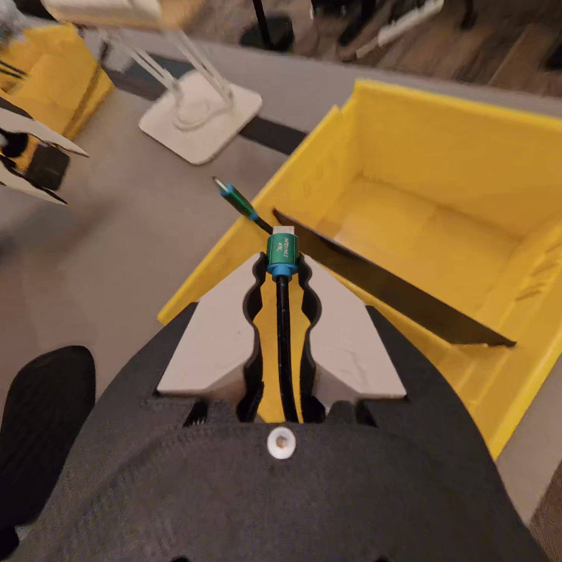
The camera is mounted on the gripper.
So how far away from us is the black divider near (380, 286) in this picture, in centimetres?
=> 20.9 centimetres
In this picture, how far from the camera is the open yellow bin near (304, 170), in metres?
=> 0.224 metres
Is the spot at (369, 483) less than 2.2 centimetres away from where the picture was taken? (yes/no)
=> no
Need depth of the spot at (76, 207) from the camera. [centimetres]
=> 44.1 centimetres
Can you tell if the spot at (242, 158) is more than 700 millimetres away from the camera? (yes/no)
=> no
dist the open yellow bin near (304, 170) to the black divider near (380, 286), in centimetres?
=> 12.9 centimetres
